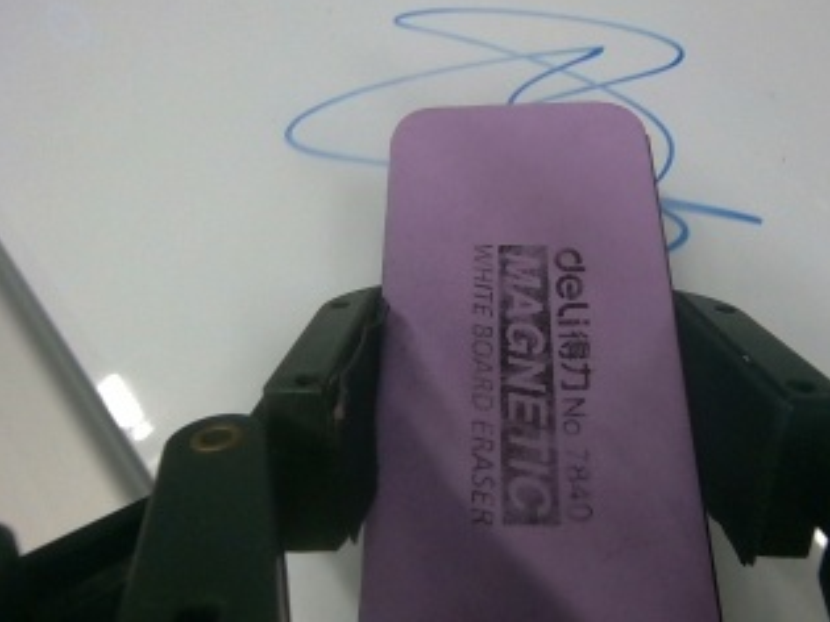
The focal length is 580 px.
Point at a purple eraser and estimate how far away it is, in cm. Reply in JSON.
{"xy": [536, 520], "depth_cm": 7.8}
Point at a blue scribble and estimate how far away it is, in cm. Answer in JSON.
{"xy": [557, 61], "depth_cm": 15.8}
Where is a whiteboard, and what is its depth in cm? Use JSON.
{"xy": [164, 122], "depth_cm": 15.5}
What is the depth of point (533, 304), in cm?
8.9
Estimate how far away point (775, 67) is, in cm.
15.4
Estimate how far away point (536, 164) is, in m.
0.099
